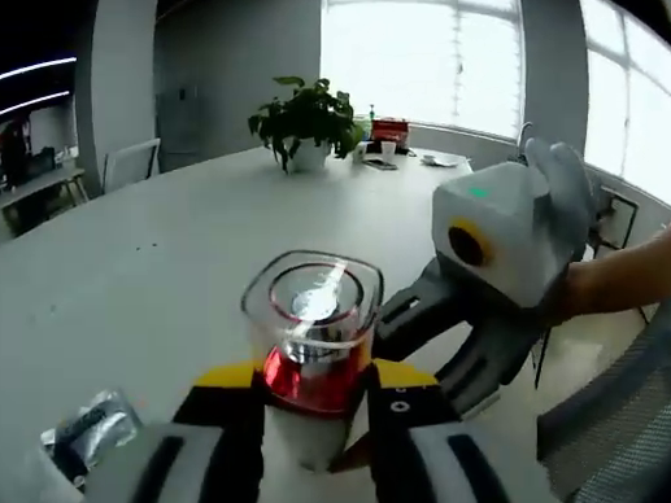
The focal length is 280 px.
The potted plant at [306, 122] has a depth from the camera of 30.3 inches.
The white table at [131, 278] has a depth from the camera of 13.0 inches.
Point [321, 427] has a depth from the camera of 3.6 inches.
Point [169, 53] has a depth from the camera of 90.2 inches.
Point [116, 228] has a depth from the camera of 18.7 inches.
